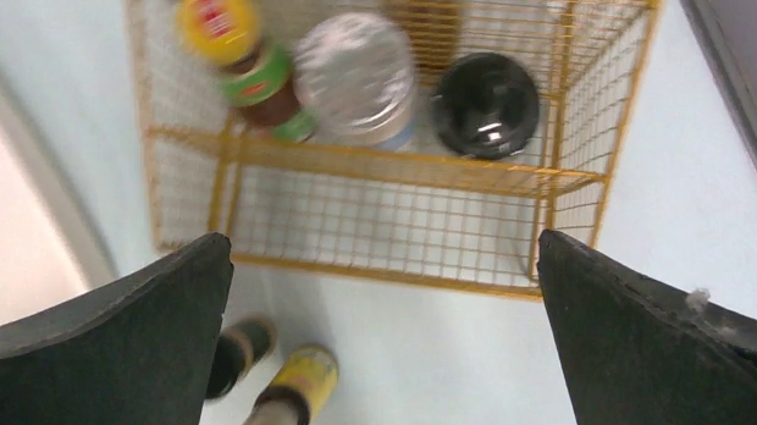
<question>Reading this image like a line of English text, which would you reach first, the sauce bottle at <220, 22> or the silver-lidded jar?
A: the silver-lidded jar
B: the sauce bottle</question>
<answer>B</answer>
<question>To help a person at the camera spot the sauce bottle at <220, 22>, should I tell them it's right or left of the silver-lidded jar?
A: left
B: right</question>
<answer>A</answer>
